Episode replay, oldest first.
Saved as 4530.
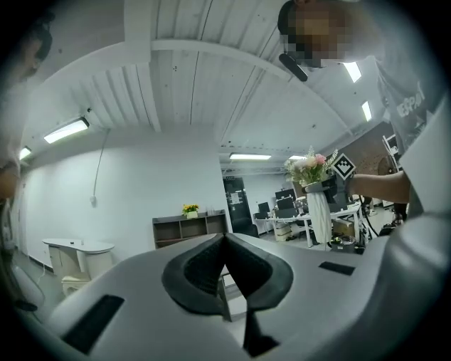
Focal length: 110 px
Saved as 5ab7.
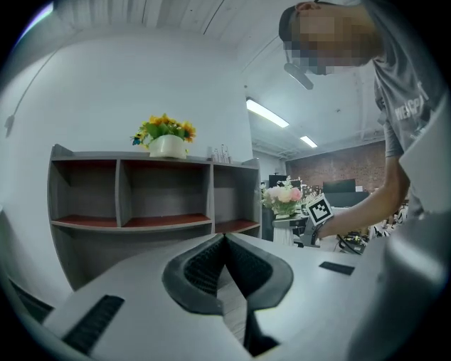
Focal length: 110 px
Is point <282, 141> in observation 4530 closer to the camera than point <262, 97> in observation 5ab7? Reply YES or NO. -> NO
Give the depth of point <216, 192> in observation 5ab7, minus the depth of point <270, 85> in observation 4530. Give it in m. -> -0.74 metres
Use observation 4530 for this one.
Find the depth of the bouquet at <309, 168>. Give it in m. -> about 0.33 metres
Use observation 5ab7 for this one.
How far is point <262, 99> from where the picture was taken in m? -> about 1.73 metres
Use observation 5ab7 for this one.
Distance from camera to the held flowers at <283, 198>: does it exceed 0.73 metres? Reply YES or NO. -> NO
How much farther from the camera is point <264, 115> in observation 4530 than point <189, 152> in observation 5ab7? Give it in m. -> 1.38 metres
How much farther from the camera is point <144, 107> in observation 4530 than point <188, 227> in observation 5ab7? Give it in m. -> 0.79 metres
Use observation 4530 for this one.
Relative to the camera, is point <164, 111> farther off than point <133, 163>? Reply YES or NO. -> YES
